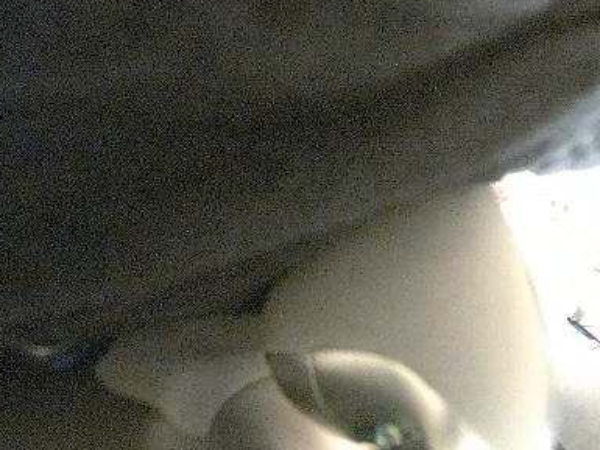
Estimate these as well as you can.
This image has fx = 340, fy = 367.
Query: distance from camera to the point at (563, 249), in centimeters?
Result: Approx. 93.5 centimeters.
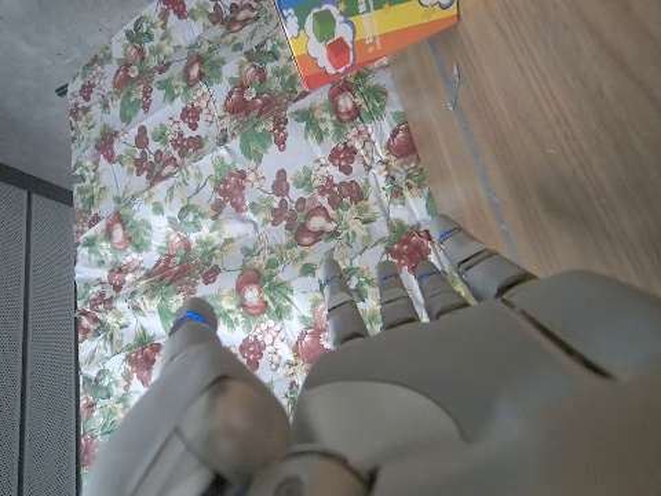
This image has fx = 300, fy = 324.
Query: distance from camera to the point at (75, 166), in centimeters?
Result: Approx. 80.5 centimeters.
